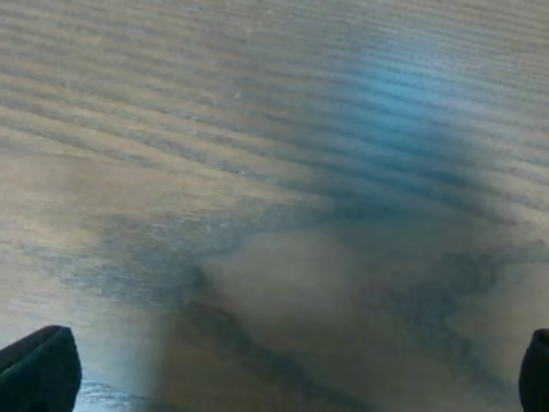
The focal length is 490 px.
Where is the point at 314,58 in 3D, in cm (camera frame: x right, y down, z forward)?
(1.6, -5.9, 19.1)

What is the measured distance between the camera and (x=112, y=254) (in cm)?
16.4

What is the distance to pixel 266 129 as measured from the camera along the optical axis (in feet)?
0.591

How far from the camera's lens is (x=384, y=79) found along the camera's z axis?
7.43 inches

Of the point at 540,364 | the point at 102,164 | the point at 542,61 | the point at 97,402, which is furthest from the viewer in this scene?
the point at 542,61

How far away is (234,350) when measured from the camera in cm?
15.6

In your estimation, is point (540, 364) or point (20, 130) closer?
point (540, 364)

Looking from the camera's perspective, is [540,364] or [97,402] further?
[97,402]

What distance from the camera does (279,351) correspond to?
0.512 ft

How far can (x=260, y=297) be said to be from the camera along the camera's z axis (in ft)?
0.529

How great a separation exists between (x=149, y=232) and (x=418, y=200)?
95 millimetres

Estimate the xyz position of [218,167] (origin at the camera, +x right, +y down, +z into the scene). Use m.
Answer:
(-0.020, -0.014, 0.175)

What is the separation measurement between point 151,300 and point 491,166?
0.431ft

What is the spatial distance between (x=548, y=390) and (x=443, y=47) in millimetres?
149

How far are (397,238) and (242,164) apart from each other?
0.061m

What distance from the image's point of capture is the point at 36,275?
0.161 m

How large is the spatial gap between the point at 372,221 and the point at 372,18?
3.49 inches

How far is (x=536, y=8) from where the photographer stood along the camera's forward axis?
0.204 m

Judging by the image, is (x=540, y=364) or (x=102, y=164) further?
(x=102, y=164)

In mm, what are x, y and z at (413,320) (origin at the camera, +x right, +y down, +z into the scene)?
(46, 38, 161)

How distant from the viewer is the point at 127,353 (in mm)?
154

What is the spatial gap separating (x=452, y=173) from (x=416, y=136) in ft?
0.064

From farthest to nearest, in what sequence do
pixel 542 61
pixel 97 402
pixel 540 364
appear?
1. pixel 542 61
2. pixel 97 402
3. pixel 540 364
